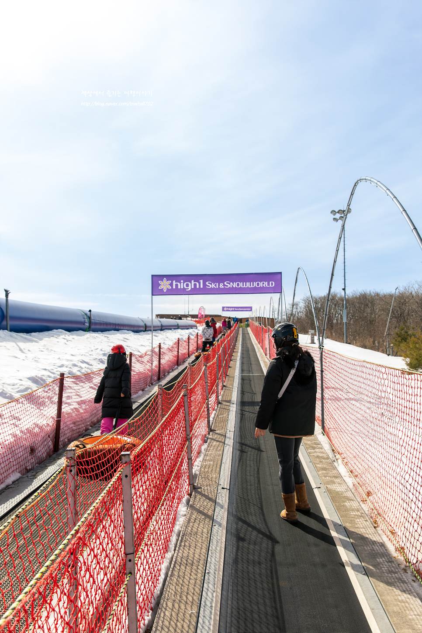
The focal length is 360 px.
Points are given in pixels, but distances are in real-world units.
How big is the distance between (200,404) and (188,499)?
3.16 meters

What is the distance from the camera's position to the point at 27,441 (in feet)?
18.9

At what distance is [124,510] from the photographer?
2029mm

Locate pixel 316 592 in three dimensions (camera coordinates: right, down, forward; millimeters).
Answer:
(799, 2092, 2691)

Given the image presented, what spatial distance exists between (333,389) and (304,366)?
3.04m

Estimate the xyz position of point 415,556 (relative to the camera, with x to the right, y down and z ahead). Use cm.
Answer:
(168, 197, 291)

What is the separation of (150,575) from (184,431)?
243cm

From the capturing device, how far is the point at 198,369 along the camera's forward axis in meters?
8.86

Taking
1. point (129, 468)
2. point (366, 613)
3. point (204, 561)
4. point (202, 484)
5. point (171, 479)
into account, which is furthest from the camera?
point (202, 484)

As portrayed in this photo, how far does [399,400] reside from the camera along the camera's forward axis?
9.14 meters

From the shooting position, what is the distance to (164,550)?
314 centimetres

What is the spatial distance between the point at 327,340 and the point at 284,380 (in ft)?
122

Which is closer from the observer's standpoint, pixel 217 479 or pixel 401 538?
pixel 401 538

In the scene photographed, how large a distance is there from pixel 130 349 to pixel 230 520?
58.0ft

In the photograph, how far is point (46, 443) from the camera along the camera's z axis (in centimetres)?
627

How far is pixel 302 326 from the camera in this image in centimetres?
7644

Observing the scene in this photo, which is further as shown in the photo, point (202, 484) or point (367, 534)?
point (202, 484)

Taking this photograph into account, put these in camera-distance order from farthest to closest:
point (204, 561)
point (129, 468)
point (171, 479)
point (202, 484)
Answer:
1. point (202, 484)
2. point (171, 479)
3. point (204, 561)
4. point (129, 468)

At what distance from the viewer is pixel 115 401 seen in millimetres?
6188

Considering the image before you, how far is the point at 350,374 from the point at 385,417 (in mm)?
1329

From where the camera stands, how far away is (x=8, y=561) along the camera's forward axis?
3516mm

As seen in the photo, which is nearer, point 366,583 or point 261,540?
point 366,583

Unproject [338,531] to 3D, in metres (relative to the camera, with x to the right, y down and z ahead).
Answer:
(1.23, 2.07, 3.42)
